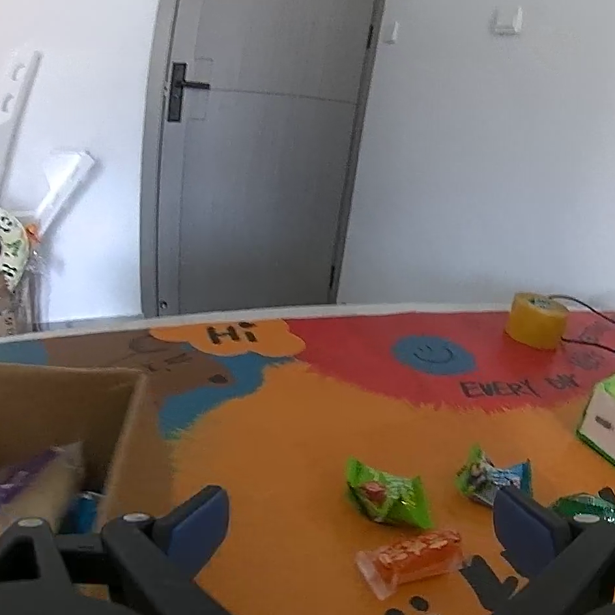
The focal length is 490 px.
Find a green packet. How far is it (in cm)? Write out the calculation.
Location: (387, 494)
Edge pixels: (381, 523), (396, 475)
Apparent size = sqrt((396 - 381)**2 + (523 - 475)**2) = 50 px
Real size ~ 3.3 cm
Depth = focal length * real size / apparent size = 490 * 3.3 / 50 = 32.3 cm
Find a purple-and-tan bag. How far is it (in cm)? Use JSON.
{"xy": [21, 497], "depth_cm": 18.4}
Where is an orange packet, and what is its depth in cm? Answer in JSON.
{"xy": [414, 559], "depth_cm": 26.1}
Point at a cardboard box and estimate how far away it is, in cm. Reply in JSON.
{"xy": [8, 399], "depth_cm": 22.2}
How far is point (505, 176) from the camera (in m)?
1.142
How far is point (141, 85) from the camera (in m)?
1.372
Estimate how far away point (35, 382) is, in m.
0.221
